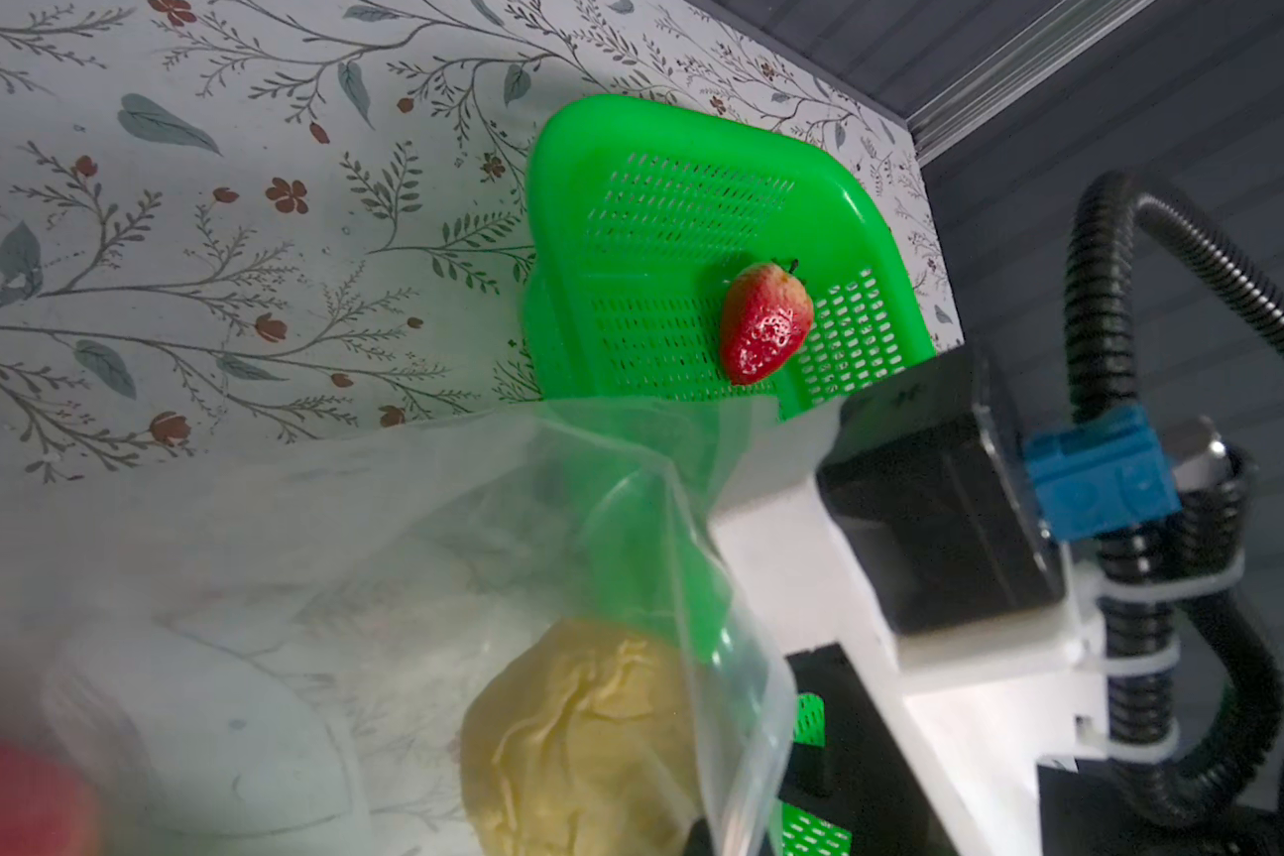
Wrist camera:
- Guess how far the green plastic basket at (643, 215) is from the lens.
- 368 millimetres
